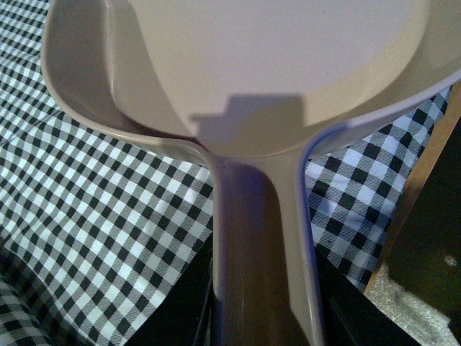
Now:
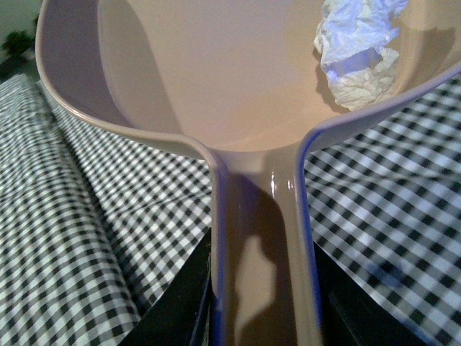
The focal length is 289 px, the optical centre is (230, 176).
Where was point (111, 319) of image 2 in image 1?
out of view
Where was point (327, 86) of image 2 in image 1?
out of view
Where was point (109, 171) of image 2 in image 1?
out of view
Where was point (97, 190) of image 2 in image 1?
out of view
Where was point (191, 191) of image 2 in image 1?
[39, 117]
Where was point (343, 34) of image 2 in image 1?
out of view
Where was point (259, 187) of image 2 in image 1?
moved
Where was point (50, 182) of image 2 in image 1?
out of view
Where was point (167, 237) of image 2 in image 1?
[20, 176]
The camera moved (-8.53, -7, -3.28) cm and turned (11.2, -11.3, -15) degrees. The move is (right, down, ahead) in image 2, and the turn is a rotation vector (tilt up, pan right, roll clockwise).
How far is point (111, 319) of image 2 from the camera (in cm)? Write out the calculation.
In image 1: out of view, so can't triangulate
Estimated depth ≈ 29.2 cm
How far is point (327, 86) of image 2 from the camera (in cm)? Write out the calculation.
In image 1: out of view, so can't triangulate
Estimated depth ≈ 15.9 cm
